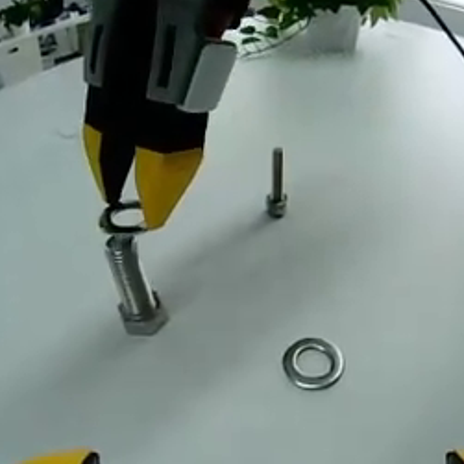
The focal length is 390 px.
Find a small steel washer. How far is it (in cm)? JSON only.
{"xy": [311, 381], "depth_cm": 22.3}
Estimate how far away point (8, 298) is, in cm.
26.8
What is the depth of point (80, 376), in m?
0.223
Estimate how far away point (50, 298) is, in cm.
26.9
